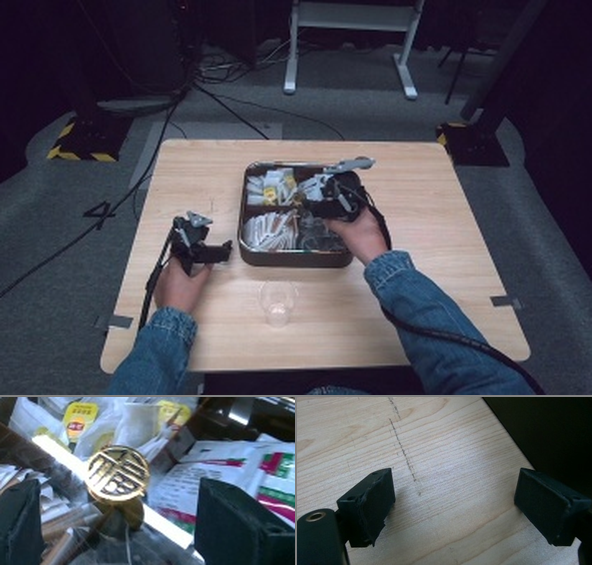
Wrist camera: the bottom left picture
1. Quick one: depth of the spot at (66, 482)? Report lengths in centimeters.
19.7 centimetres
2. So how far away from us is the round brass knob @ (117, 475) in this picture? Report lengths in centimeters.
15.7 centimetres
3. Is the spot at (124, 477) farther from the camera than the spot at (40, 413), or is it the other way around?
The spot at (40, 413)
